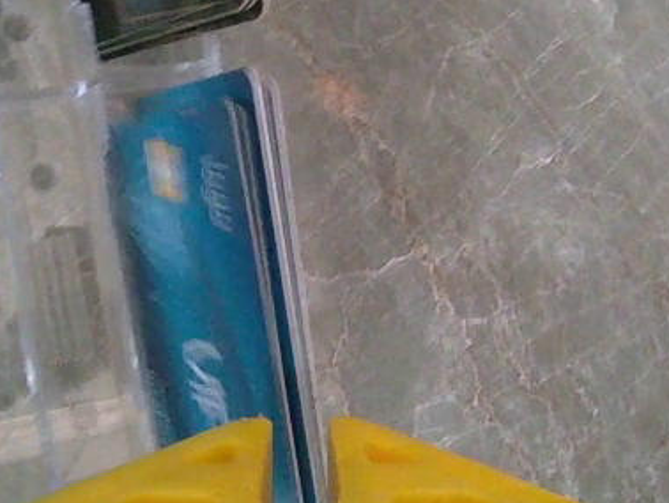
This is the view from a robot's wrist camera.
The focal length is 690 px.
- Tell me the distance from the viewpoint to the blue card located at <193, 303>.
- around 13.2 centimeters
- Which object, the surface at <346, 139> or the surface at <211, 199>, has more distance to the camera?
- the surface at <346, 139>
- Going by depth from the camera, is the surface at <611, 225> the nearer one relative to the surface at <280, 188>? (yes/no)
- no
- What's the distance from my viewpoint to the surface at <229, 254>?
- around 12.0 centimeters
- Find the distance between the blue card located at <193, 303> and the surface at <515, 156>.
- around 15.5 centimeters
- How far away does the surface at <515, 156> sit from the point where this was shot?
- around 24.9 centimeters
